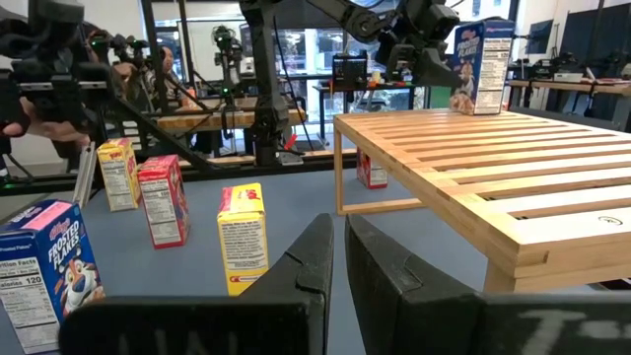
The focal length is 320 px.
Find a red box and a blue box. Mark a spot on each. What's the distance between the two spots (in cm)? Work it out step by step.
Red box: at (159, 172), depth ~ 43.4 cm
Blue box: at (483, 40), depth ~ 41.9 cm
Difference in the image plane ~ 46.7 cm
Depth difference = 43.4 - 41.9 = 1.5 cm
Total distance = sqrt(difference in the image plane**2 + depth difference**2) = sqrt(46.7**2 + 1.5**2) = 46.7 cm
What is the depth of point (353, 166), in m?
0.81
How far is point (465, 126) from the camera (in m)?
0.38
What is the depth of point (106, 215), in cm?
58.5
